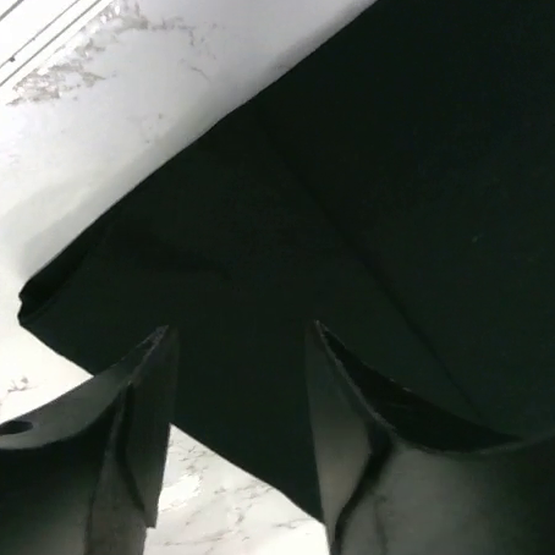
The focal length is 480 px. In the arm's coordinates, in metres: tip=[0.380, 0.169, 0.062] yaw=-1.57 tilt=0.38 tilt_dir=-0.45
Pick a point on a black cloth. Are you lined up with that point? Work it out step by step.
Black cloth: at (417, 194)
Where the gripper would land: (218, 252)
Error right in the image ≈ 0.081 m
Error up in the image ≈ 0.020 m
Image right, in the arm's axes = (cos(yaw), sin(yaw)) = (cos(-1.57), sin(-1.57)) = (0.001, -1.000)
Image up, in the arm's axes = (-sin(yaw), cos(yaw)) = (1.000, 0.001)
Move = error right × image right + error up × image up = 0.081 × (0.001, -1.000) + 0.020 × (1.000, 0.001) = (0.020, -0.081) m
Target = tip + move = (0.380, 0.169) + (0.020, -0.081) = (0.400, 0.088) m
Length of the move = √(0.020² + (-0.081)²) = 0.083 m
Lined up (within 0.02 m)? 0.083 ≥ 0.02, so no
